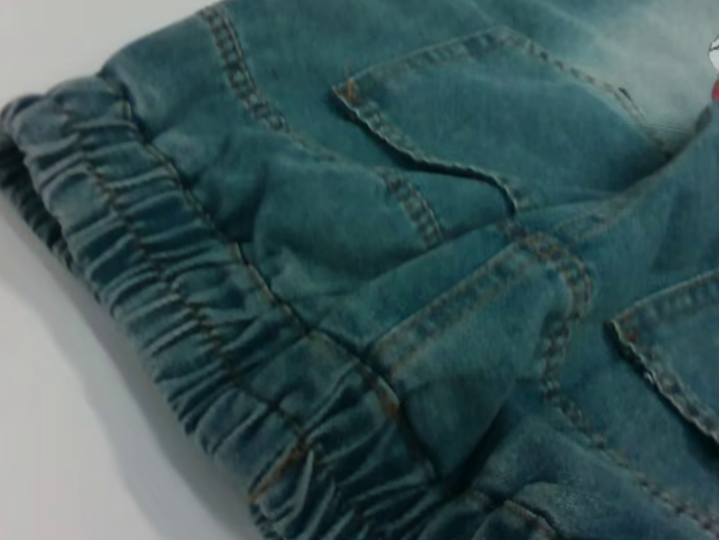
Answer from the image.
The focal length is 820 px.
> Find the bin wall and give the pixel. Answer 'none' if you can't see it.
none
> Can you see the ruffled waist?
yes
